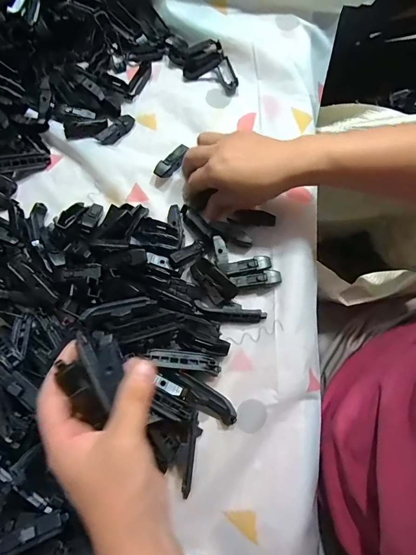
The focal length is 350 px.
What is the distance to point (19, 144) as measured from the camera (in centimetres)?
43.7

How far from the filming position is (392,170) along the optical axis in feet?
0.994

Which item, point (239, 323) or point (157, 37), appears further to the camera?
point (157, 37)

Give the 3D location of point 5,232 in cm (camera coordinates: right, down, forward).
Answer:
(-23.6, -5.3, 40.3)

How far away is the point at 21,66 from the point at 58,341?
0.353 metres

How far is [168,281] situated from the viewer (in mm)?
363

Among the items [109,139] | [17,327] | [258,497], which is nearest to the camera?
[258,497]

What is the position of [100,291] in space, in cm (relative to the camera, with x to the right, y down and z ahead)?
(-10.9, 1.4, 35.0)

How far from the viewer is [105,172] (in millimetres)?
420

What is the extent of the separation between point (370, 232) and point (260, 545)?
2.100 feet

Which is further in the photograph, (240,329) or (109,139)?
(109,139)

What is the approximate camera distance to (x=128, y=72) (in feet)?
1.512

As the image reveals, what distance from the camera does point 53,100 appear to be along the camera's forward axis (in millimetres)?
441

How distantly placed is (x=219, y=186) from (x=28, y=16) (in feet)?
1.131

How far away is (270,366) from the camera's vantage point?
1.121 feet

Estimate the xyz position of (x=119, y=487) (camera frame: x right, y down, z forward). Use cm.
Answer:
(-5.1, 12.0, 19.8)

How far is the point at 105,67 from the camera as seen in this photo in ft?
1.521

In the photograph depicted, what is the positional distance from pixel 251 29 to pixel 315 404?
1.508 feet

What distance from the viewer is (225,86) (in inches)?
17.28

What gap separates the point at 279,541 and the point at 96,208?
0.384m

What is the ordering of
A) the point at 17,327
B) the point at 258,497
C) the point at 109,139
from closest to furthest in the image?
the point at 258,497, the point at 17,327, the point at 109,139

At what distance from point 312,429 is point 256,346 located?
9.5 centimetres

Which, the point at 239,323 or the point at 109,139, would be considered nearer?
the point at 239,323
